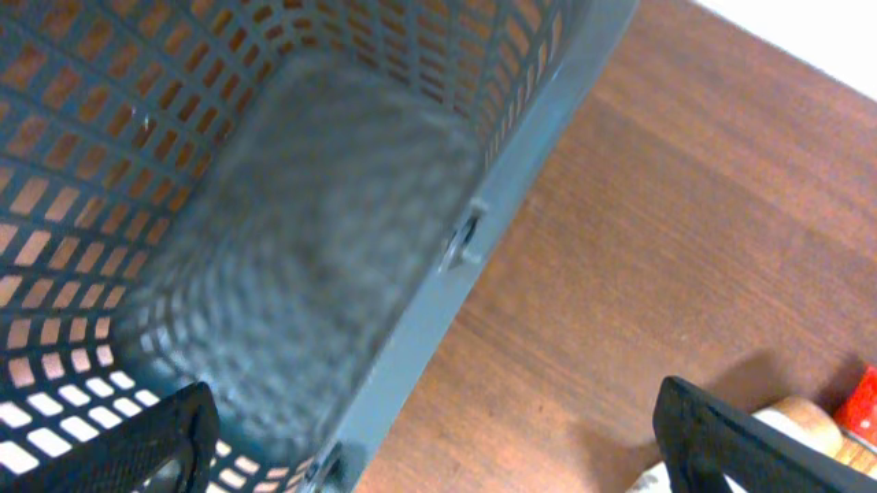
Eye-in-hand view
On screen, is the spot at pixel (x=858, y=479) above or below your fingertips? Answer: The spot at pixel (x=858, y=479) appears below the fingertips in the camera image.
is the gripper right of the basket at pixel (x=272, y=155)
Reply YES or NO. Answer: YES.
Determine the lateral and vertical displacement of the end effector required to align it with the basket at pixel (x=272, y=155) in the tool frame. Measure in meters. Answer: You'd move 0.163 m left and 0.036 m down.
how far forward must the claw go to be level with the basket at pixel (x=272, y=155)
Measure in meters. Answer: The basket at pixel (x=272, y=155): 0.352 m.
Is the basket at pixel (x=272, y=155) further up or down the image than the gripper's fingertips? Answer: In the image, the basket at pixel (x=272, y=155) appears further up.
